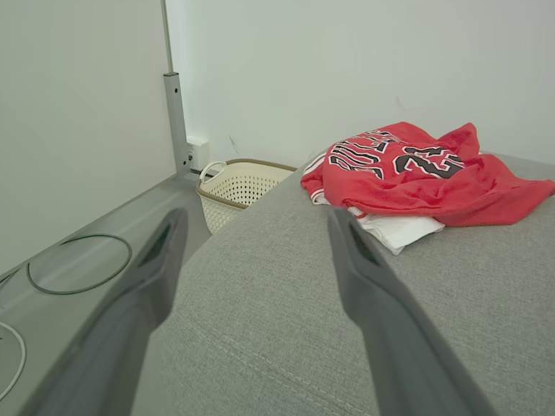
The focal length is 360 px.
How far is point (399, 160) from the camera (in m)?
0.39
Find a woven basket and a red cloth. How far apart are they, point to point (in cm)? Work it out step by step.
Woven basket: pixel (251, 178), depth ≈ 96.6 cm
Red cloth: pixel (396, 171), depth ≈ 37.3 cm
Offset in the image plane ≈ 15.4 cm
Depth offset = 96.6 - 37.3 = 59.3 cm
Distance = √(offset in the image plane² + depth offset²) = √(15.4² + 59.3²) = 61.3 cm
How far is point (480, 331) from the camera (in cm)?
23.4
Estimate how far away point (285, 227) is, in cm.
35.9
